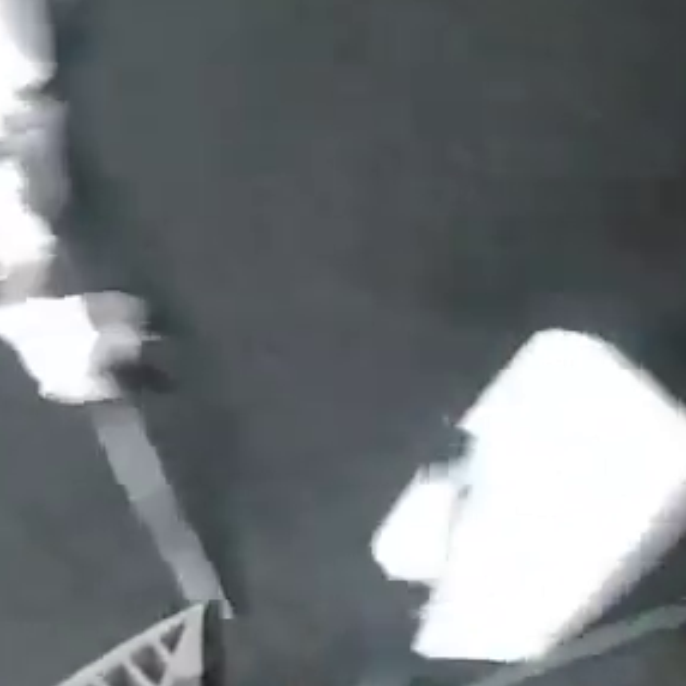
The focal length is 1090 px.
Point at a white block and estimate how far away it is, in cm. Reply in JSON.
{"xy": [562, 497], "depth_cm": 18.6}
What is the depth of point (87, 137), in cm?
28.8
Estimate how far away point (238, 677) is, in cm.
23.9
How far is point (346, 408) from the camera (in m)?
0.230
